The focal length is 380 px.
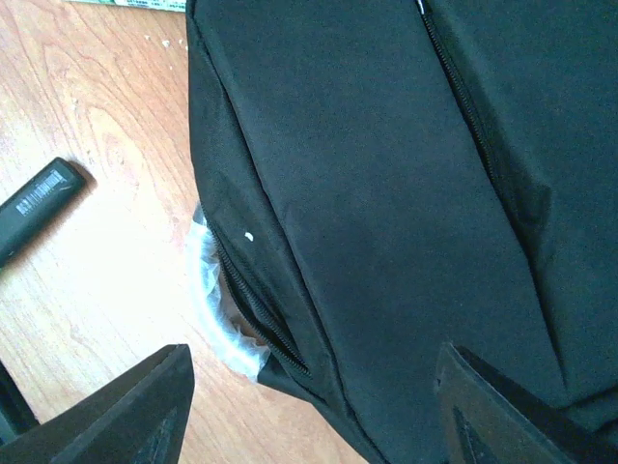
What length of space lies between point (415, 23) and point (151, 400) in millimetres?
186

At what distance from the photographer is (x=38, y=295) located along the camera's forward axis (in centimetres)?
23.9

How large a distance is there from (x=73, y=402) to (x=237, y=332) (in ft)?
0.38

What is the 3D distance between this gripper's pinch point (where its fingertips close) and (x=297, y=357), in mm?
106

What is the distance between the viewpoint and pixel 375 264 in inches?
6.65

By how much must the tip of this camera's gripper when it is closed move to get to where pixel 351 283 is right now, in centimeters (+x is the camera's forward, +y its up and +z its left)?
(7.3, 1.1, -1.7)

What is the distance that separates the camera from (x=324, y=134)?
0.17m

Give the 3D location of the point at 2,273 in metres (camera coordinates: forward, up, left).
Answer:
(0.239, -0.027, 0.197)

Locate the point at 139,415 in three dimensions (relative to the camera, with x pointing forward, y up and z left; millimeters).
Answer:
(75, -37, 34)

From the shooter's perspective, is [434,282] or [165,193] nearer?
[434,282]

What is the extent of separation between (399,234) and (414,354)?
55mm

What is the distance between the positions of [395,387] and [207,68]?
0.17 m

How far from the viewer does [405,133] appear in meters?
0.17

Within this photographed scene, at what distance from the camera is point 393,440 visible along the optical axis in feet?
0.58

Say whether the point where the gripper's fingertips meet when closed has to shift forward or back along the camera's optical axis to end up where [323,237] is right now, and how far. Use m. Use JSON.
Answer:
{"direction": "forward", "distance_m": 0.072}

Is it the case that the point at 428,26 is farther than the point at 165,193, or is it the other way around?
the point at 165,193

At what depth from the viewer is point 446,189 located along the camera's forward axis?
0.568ft

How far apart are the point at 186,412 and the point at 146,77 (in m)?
0.22

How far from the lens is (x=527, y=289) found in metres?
0.17

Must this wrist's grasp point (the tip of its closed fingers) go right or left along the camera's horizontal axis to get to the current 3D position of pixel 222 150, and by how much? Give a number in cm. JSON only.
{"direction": "left", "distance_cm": 4.2}

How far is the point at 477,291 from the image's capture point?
0.566ft

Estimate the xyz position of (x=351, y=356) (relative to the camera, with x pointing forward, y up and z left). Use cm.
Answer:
(17.1, -5.7, -1.9)

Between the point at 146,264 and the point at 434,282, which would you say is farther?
the point at 146,264

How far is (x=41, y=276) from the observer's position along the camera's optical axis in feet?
0.79

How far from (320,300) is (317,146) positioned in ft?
0.23
